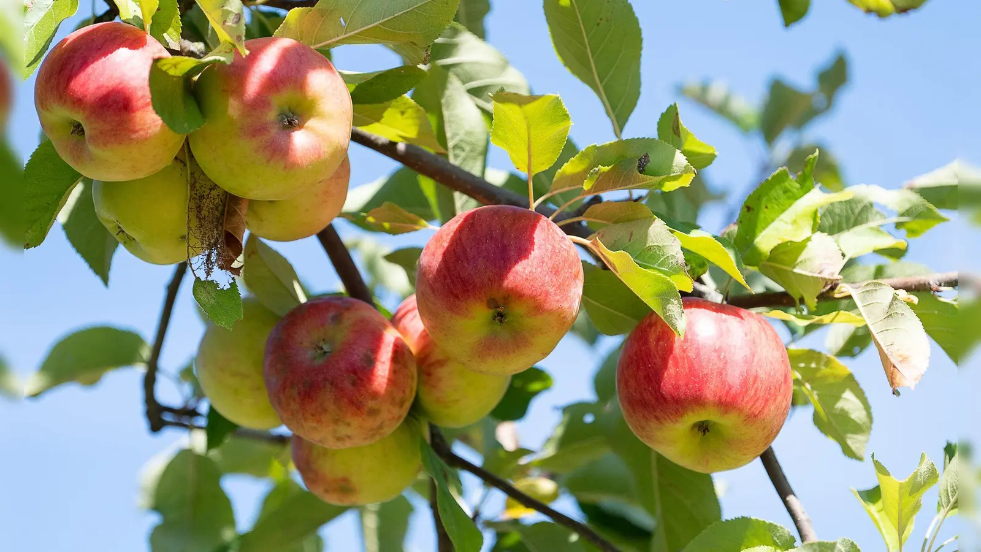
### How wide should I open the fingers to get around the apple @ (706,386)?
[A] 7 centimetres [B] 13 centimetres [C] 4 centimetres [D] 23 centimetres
[A] 7 centimetres

